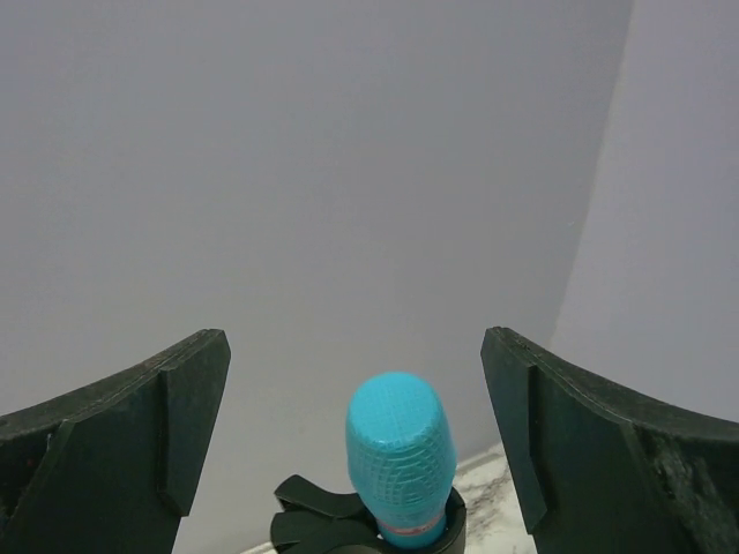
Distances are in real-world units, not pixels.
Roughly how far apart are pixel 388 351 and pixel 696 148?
0.948 ft

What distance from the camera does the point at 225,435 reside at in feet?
1.361

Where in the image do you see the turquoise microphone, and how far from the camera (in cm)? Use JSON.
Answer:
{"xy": [398, 455], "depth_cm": 15.9}

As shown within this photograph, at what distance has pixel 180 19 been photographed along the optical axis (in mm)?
230

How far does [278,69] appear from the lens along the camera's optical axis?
0.853 feet

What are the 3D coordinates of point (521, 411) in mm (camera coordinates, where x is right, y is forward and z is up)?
(37, 113, -33)

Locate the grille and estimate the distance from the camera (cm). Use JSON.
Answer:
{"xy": [395, 433], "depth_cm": 16.0}

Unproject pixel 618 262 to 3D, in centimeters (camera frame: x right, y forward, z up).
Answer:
(21.9, 40.0, 1.5)

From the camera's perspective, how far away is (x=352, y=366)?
0.424 meters

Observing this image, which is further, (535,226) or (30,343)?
(535,226)

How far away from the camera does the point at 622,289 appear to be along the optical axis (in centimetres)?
40.2

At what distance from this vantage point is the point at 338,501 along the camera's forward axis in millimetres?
228

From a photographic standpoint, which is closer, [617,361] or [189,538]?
[617,361]

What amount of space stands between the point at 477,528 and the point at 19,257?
517 millimetres

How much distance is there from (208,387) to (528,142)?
12.26 inches

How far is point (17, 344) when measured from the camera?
0.960ft

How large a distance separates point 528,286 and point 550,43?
0.223 meters

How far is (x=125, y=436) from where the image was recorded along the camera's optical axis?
8.7 cm

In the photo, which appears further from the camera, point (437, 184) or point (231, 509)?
point (231, 509)
